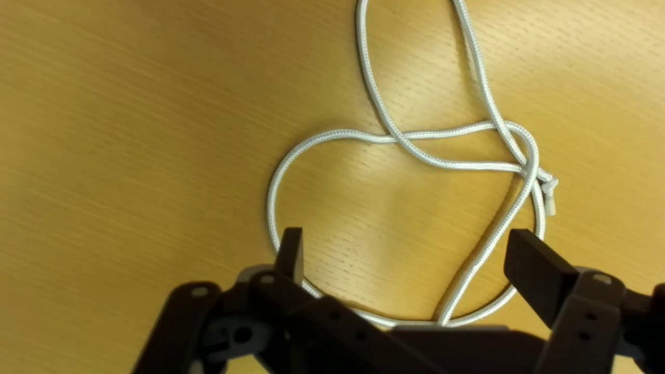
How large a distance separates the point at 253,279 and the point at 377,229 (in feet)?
0.581

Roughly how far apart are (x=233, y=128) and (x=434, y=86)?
0.144m

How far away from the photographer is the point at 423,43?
26.4cm

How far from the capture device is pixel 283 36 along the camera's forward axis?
0.844 feet

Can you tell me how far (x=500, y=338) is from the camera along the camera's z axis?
0.306 feet

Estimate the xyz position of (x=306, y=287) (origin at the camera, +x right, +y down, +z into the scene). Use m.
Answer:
(-0.020, 0.072, 0.278)

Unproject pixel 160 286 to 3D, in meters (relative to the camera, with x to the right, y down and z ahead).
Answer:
(-0.126, 0.071, 0.278)

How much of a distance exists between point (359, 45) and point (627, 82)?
197 mm

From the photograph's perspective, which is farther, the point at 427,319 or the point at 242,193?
the point at 427,319

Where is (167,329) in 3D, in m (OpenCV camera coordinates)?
(-0.040, 0.034, 0.092)

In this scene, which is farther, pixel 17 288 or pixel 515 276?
pixel 17 288

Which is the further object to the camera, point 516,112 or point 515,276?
point 516,112

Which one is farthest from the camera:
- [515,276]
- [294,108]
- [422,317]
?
[422,317]

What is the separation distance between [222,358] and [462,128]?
22.4cm

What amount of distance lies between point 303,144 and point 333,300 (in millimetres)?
179

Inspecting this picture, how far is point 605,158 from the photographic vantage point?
284 millimetres

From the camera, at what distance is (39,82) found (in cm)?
25.3

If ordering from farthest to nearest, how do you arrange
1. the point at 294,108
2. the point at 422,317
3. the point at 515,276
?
the point at 422,317 → the point at 294,108 → the point at 515,276

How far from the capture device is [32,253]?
27.0 cm

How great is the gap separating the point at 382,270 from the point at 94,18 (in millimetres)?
261

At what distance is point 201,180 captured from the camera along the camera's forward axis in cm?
26.9

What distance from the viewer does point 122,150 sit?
263mm

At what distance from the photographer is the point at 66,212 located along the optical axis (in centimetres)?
26.7
